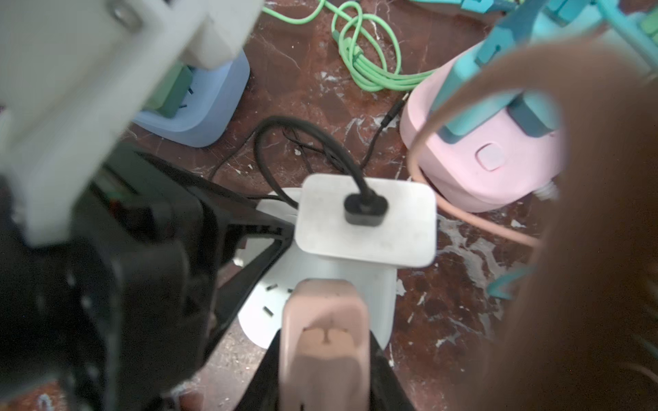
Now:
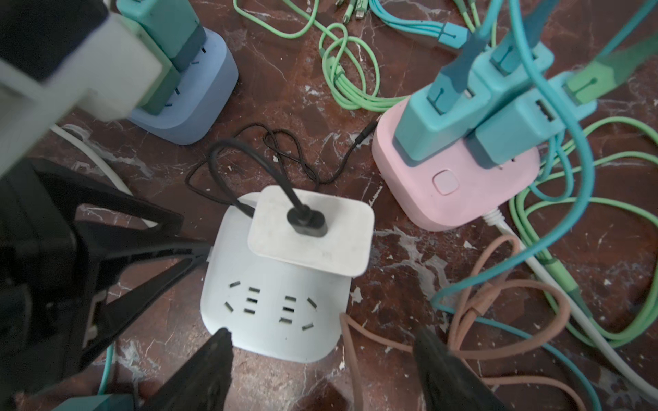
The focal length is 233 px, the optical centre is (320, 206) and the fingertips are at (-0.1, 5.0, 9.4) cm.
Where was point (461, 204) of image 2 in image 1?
[510, 179]
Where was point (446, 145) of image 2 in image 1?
[489, 116]
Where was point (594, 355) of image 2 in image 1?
out of view
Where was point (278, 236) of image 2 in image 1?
[329, 229]
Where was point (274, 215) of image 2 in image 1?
[321, 207]
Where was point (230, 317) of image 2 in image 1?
[271, 321]
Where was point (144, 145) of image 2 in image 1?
[160, 152]
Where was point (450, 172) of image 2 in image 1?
[495, 145]
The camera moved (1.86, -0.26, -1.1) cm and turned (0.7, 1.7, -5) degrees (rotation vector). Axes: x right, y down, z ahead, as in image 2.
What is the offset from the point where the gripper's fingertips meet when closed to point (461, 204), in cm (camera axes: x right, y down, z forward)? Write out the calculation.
Same point in image 1: (510, 179)
Lens distortion: small
With the camera's turn undone = (510, 179) rotated by (-0.7, -1.7, 5) degrees = (500, 198)
Disparity in x = 500 - 461 = 39 px
Pixels from centre = 500 - 320 = 180 px
Depth = (focal length * move right - pixels from centre * move ahead) / disparity = (233 * 1.86 - 180 * (-1.1)) / 39 = (433.38 - (-198)) / 39 = 631.38 / 39 = 16.2 cm
Right of the camera = (x - centre x) * depth / focal length = (461 - 320) * 16.2 / 233 = 9.8 cm
Down from the camera = (y - centre y) * depth / focal length = (204 - 206) * 16.2 / 233 = -0.1 cm
Offset = (right, down, depth) - fingertips = (9.8, -0.1, 16.2) - (-0.1, 5.0, 9.4) = (9.9, -5.1, 6.8) cm
Between the fingers? no
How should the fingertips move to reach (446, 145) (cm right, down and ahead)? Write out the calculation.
Same point in image 1: (489, 116)
Lens distortion: small
With the camera's turn undone = (489, 116) rotated by (-0.7, -1.7, 5) degrees = (485, 135)
Disparity in x = 485 - 446 = 39 px
Pixels from centre = 485 - 320 = 165 px
Depth = (focal length * move right - pixels from centre * move ahead) / disparity = (233 * 1.86 - 165 * (-1.1)) / 39 = (433.38 - (-181.5)) / 39 = 614.88 / 39 = 15.8 cm
Right of the camera ~ 8.6 cm
Down from the camera ~ -3.9 cm
Offset = (right, down, depth) - fingertips = (8.6, -3.9, 15.8) - (-0.1, 5.0, 9.4) = (8.7, -8.9, 6.4) cm
Between the fingers? no
